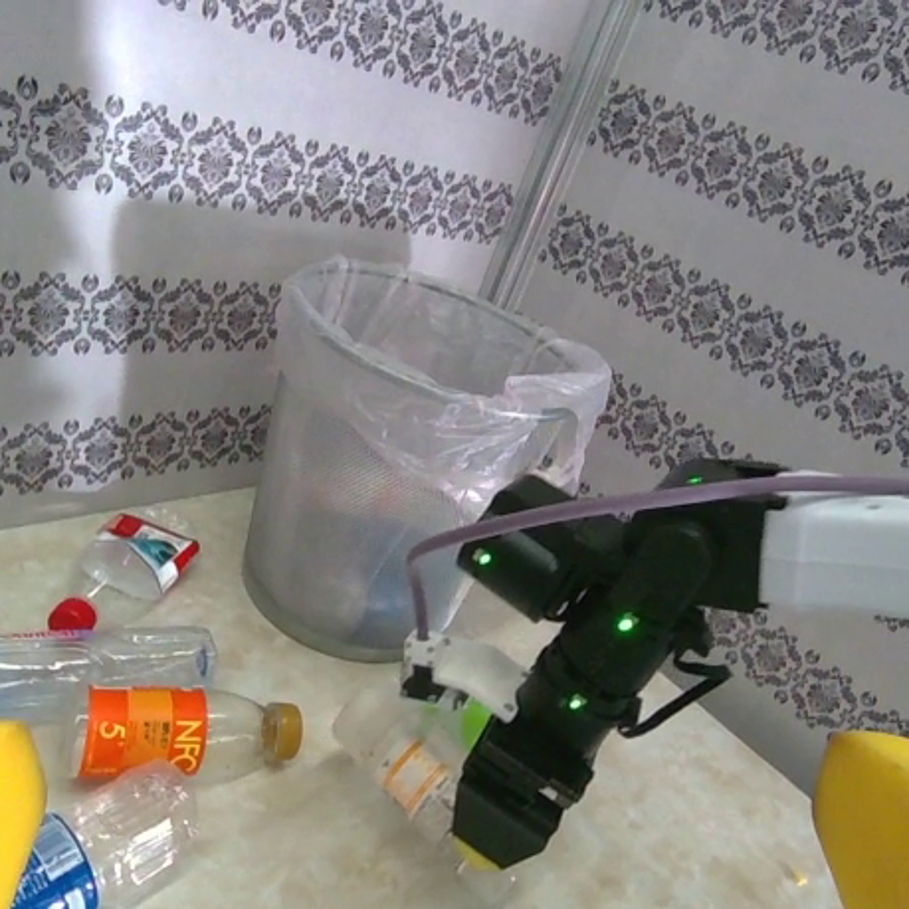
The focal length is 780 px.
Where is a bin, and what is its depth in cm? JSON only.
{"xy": [399, 498], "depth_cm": 58.5}
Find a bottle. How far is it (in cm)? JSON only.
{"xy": [412, 769], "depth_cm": 51.6}
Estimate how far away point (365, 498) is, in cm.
59.7
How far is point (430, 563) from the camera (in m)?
0.650
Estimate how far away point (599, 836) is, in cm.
61.9
